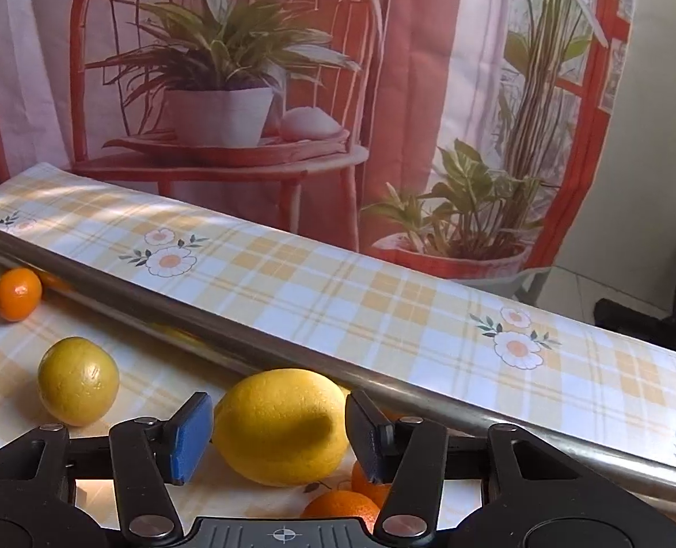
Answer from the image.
Which object lies further away from the lens, the lemon near (x=281, y=426) or the point at (x=596, y=122)? Tell me briefly.
The point at (x=596, y=122) sits farther back.
Which one is deeper in the image, the point at (x=512, y=114) or the lime near (x=77, y=380)? Tell me briefly.
That would be the point at (x=512, y=114).
Depth check: which is nearer the camera, the small mandarin near (x=17, y=295) or the point at (x=436, y=246)? Tell me briefly.
The small mandarin near (x=17, y=295), it seems.
Which has the larger distance to the camera, the point at (x=128, y=387) or the point at (x=92, y=501)? Tell me briefly.
Looks like the point at (x=128, y=387).
What's nearer the camera in this picture, the point at (x=251, y=418) or the point at (x=330, y=306)? Tell me briefly.
Pretty sure it's the point at (x=251, y=418).
